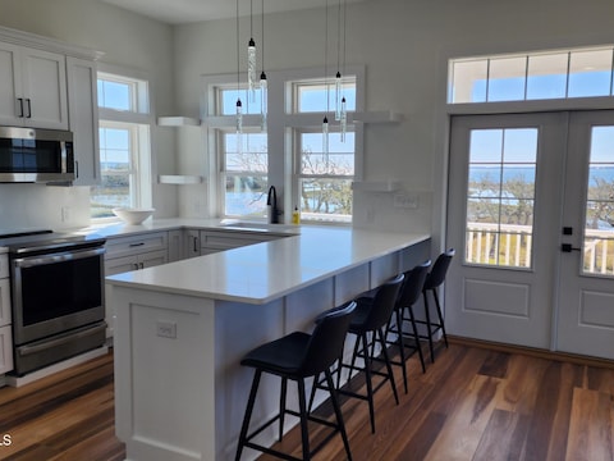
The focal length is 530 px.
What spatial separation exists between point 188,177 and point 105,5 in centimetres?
169

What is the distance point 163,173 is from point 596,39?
4050 millimetres

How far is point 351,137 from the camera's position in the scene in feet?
16.1

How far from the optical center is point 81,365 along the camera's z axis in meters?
3.93

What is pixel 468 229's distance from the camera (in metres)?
4.48

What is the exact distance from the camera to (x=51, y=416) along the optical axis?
3130 mm

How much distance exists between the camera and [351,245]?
373 centimetres

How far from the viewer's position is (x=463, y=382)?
3.68 metres

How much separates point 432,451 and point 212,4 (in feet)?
13.2

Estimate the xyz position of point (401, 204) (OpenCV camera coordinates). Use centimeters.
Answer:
(81, -23, 460)

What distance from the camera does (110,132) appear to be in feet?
16.7

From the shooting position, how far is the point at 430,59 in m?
4.36

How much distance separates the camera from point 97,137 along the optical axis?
4.47m

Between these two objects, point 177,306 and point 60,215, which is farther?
point 60,215

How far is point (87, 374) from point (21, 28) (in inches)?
104

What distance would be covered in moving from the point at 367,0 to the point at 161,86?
7.43 ft

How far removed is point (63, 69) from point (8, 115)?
23.0 inches

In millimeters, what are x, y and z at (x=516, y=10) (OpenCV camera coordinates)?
(1594, -1671, 4029)

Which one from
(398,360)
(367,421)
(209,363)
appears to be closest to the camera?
(209,363)

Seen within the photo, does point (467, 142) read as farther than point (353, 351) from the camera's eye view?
Yes

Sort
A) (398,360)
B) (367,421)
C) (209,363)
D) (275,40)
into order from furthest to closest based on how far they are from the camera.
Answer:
(275,40) > (398,360) > (367,421) > (209,363)

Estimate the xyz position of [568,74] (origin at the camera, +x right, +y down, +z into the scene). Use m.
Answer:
(1.97, -1.17, 3.97)

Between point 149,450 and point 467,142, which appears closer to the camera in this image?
point 149,450
